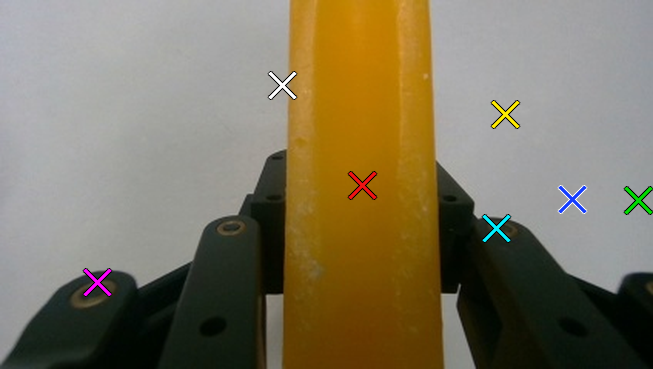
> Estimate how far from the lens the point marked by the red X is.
approximately 2.9 in
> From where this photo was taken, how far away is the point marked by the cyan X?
approximately 3.0 in
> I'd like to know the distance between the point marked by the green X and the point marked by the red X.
approximately 7.5 in
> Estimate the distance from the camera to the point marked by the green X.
approximately 7.0 in
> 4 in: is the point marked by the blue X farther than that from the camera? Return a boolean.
true
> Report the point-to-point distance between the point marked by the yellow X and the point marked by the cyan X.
approximately 5.1 in
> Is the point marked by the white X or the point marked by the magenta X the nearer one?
the point marked by the magenta X
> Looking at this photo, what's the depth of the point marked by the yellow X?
approximately 7.1 in
